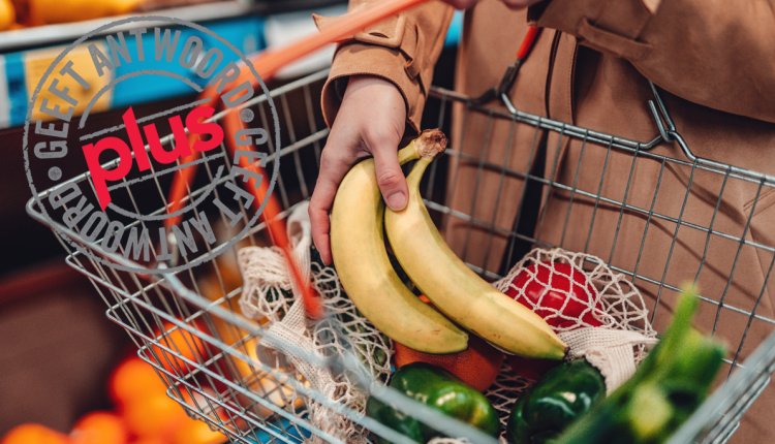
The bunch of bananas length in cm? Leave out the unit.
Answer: 21.6
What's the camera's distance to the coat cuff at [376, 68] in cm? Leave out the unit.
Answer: 74.0
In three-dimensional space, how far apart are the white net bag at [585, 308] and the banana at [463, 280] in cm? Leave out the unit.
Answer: 11.1
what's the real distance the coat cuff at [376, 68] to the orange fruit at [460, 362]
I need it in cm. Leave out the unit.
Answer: 25.5
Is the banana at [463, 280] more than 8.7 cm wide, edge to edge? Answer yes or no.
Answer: No
